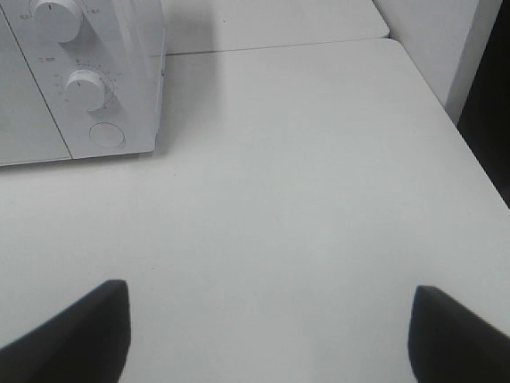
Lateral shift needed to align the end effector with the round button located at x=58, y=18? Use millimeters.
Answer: 174 mm left.
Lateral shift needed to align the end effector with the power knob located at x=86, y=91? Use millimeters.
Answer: 171 mm left.
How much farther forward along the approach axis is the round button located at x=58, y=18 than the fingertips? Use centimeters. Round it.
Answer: Approx. 31 cm.
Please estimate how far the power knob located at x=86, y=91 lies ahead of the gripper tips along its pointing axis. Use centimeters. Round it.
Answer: Approx. 34 cm.
